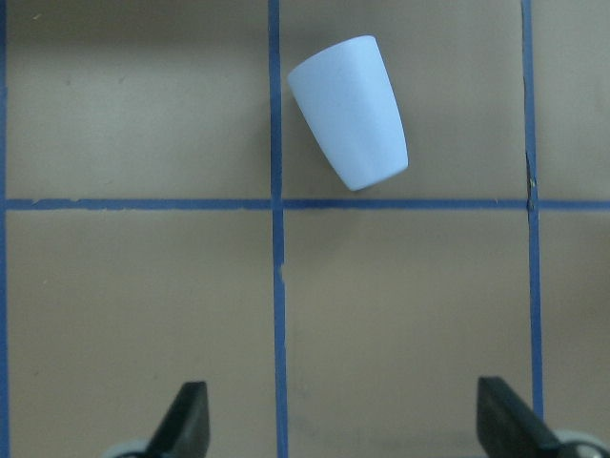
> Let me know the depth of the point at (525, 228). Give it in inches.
The point at (525, 228) appears at a camera distance of 16.2 inches.
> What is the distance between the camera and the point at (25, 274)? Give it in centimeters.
The point at (25, 274) appears at a camera distance of 38.7 centimeters.
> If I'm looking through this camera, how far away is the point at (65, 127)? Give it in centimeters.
Measured from the camera, the point at (65, 127) is 39.2 centimeters away.
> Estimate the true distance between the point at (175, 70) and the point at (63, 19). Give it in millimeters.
The segment joining the point at (175, 70) and the point at (63, 19) has a length of 109 millimeters.
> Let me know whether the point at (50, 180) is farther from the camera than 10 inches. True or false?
true
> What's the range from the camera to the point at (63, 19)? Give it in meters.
The point at (63, 19) lies at roughly 0.394 meters from the camera.
